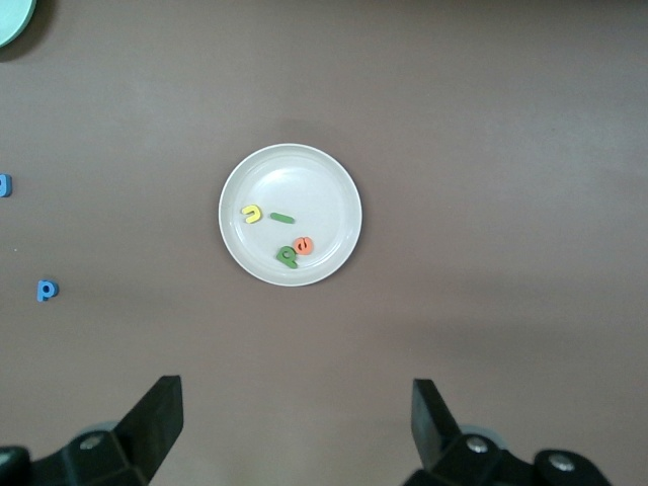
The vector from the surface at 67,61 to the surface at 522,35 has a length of 0.63 m.
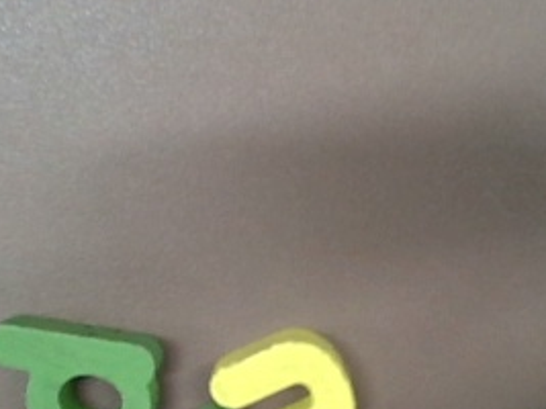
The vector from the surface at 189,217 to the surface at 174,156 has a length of 0.01 m.
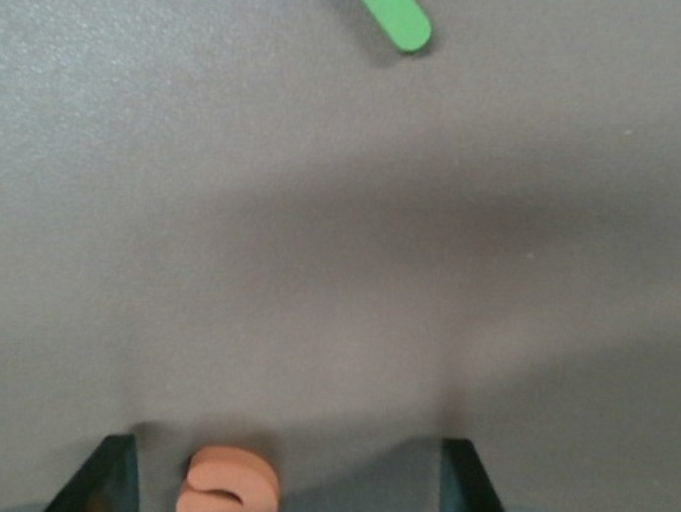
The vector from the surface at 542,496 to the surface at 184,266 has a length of 0.11 m.
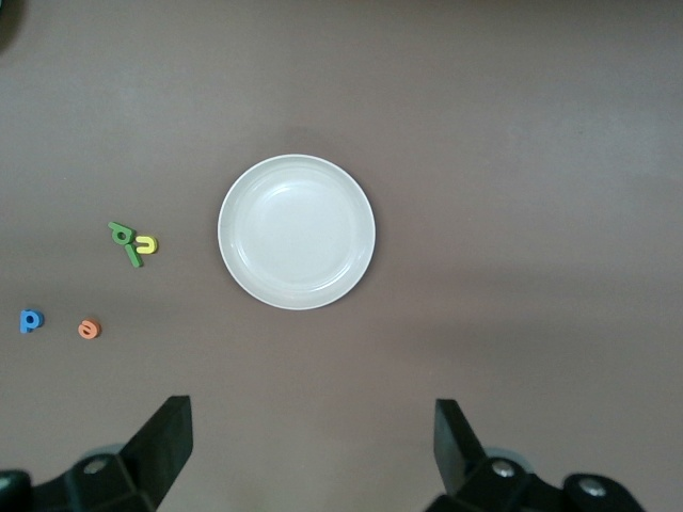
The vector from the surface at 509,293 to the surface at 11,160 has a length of 0.68 m.
